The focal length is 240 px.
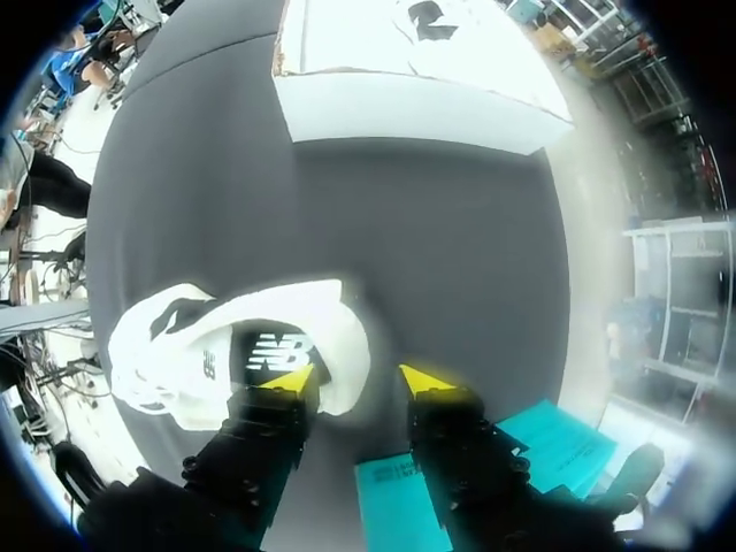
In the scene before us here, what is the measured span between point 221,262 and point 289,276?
7.1 centimetres

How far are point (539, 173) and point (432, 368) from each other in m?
0.285

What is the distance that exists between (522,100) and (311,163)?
20.8 centimetres

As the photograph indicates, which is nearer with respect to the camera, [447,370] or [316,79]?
[316,79]

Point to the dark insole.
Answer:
(270, 346)

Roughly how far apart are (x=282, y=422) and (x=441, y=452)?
0.054 m

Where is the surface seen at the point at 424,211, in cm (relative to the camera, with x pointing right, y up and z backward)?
(6.2, 6.4, -22.3)

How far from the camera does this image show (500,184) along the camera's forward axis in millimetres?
231

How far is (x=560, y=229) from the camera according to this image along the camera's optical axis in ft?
0.791

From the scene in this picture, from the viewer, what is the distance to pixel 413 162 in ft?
0.726

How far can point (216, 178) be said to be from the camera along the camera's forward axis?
0.204 meters

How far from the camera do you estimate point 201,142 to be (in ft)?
0.656

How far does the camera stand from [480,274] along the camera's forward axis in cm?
23.0

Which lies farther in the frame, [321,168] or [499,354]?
[499,354]

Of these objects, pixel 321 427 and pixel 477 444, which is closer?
pixel 477 444

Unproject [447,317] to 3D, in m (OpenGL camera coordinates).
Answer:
(0.087, -0.040, -0.228)

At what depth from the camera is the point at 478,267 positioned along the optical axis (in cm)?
23.0

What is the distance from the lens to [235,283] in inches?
8.22
